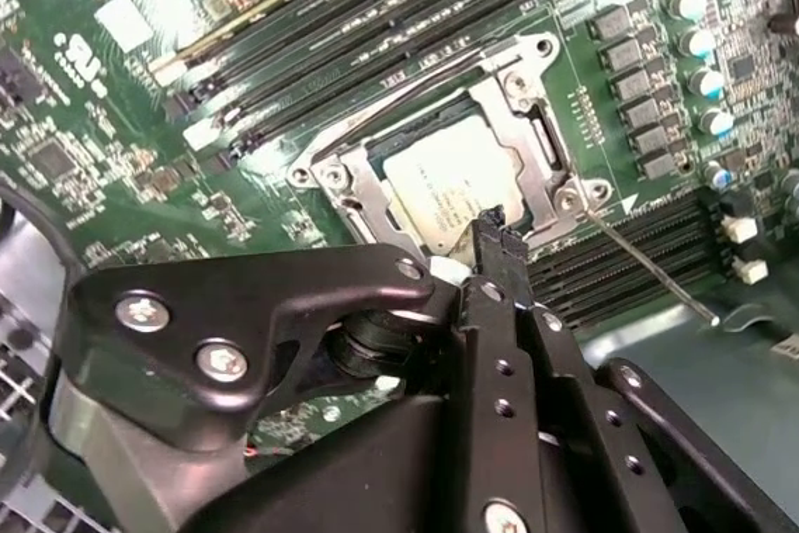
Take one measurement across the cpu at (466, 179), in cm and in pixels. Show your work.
Real size ≈ 4.6 cm
Edges: (396, 214), (512, 158)
Apparent size = √((512 - 396)² + (214 - 158)²) = 129 px
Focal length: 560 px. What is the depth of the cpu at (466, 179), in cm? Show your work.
Distance = focal length · real size / apparent size = 560 · 4.6 / 129 = 20.0 cm
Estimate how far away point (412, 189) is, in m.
0.195
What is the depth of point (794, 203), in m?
0.206
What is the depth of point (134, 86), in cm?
18.2
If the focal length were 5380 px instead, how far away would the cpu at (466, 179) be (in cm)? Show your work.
Distance = focal length · real size / apparent size = 5380 · 4.6 / 129 = 191.8 cm
